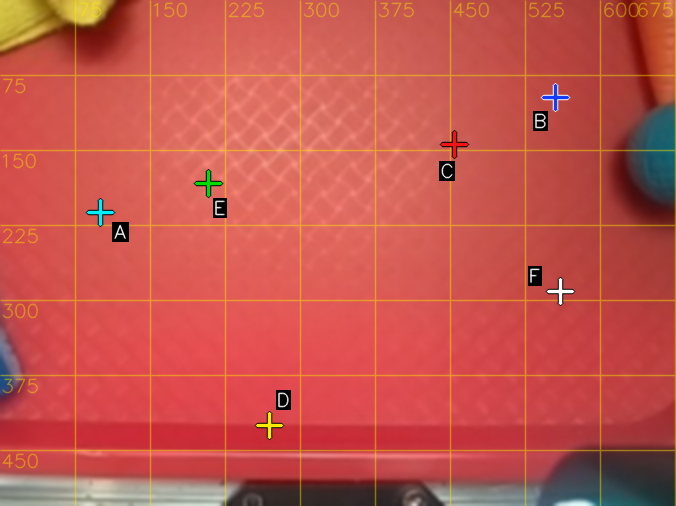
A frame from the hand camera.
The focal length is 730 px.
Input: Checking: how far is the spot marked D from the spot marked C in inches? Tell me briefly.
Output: It comes to 5.4 in.
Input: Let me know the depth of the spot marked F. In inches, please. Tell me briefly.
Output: Roughly 12.3 in.
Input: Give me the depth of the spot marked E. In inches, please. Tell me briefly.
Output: Somewhere near 11.6 in.
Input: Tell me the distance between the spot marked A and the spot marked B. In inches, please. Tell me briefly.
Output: I'd say 7.7 in.
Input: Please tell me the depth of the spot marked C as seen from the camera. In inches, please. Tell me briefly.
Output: Looks like 12.2 in.
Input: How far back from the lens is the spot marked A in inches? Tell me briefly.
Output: 11.3 in.
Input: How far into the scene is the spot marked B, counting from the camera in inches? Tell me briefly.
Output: 12.5 in or so.
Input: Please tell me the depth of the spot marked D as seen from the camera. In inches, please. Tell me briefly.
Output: Approximately 11.4 in.
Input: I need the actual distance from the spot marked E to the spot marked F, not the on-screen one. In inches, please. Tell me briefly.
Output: The distance is about 6.0 in.
